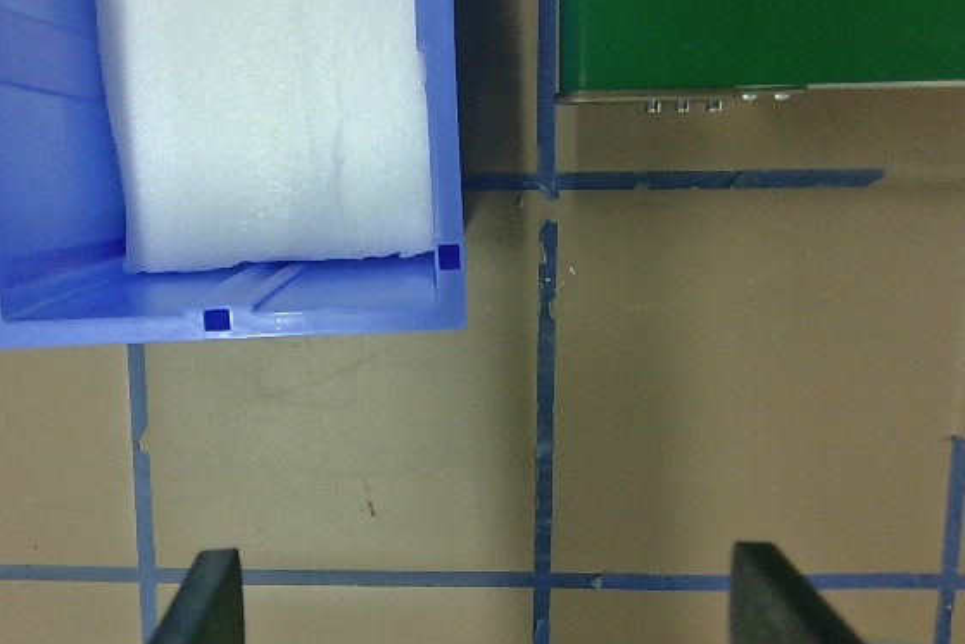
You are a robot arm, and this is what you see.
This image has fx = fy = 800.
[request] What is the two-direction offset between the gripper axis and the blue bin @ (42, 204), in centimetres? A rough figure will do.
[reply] 18 to the left, 7 up
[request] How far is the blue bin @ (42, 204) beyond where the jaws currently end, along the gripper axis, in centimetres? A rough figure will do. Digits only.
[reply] 20
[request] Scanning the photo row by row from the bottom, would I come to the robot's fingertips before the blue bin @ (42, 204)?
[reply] yes
